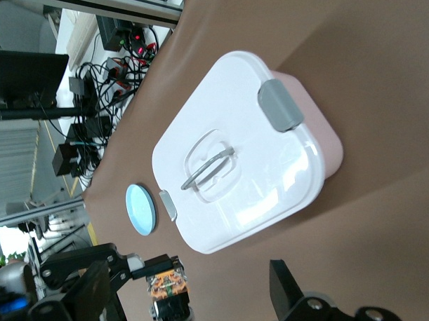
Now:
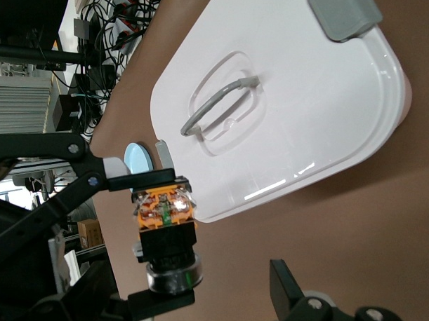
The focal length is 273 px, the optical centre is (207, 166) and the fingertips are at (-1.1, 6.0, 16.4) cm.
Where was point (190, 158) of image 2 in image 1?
[189, 203]
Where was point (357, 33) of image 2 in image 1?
[291, 127]
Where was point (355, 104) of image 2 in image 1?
[296, 171]
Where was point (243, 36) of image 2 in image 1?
[219, 120]
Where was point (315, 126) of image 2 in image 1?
[275, 183]
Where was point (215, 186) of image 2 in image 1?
[211, 225]
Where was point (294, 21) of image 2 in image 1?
[252, 115]
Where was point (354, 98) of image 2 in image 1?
[294, 168]
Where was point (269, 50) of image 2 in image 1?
[239, 131]
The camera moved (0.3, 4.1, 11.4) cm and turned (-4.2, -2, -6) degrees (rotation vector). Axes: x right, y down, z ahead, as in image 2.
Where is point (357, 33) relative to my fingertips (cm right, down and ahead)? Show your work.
Match in image 1: (291, 127)
Lens distortion: small
Corrected for the turn = (291, 127) rotated by (4.2, 2, 6) degrees = (307, 116)
Disparity in y = 116 - 33 = 83 px
Pixels from centre = 116 - 166 = -50 px
Depth = (focal length × move down - pixels from centre × move ahead) / disparity = (273 × 4.1 - (-50) × 11.4) / 83 = (1119.3 - (-570)) / 83 = 1689.3 / 83 = 20.4 cm
Right of the camera ≈ 11.4 cm
Down from the camera ≈ -10.1 cm
Offset = (right, down, depth) - fingertips = (11.4, -10.1, 20.4) - (-1.1, 6.0, 16.4) = (12.5, -16.1, 4.0) cm
Would closing now pinch that exact spot? no
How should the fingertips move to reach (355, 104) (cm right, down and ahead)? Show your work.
Match in image 1: (296, 171)
Lens distortion: small
Corrected for the turn = (296, 171) rotated by (4.2, 2, 6) degrees = (307, 161)
Disparity in y = 161 - 104 = 57 px
Pixels from centre = 161 - 166 = -5 px
Depth = (focal length × move down - pixels from centre × move ahead) / disparity = (273 × 4.1 - (-5) × 11.4) / 57 = (1119.3 - (-57)) / 57 = 1176.3 / 57 = 20.6 cm
Right of the camera ≈ 11.3 cm
Down from the camera ≈ -4.8 cm
Offset = (right, down, depth) - fingertips = (11.3, -4.8, 20.6) - (-1.1, 6.0, 16.4) = (12.4, -10.8, 4.2) cm
Would closing now pinch that exact spot? no
